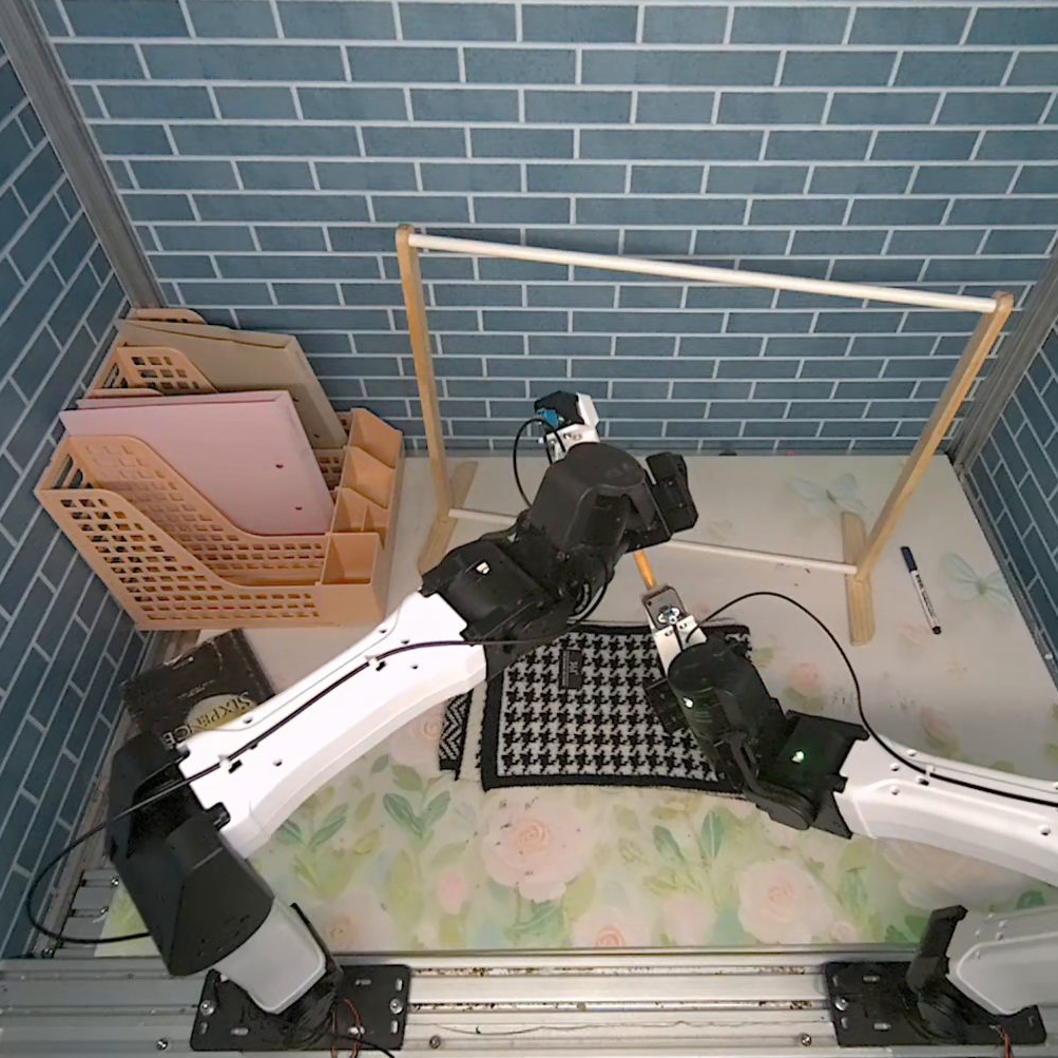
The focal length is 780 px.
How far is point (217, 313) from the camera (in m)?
1.06
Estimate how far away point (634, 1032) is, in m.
0.74
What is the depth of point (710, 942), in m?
0.80
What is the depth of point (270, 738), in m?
0.44
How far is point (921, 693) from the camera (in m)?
0.98
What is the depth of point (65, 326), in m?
0.89
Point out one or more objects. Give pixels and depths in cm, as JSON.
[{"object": "pink file folder", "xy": [244, 462], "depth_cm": 92.9}, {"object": "beige file folder", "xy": [238, 361], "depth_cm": 96.6}, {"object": "aluminium mounting rail", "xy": [593, 1051], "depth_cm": 74.0}]
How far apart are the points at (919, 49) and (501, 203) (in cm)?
48.2
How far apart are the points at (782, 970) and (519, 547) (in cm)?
55.8
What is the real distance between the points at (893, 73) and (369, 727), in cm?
85.4
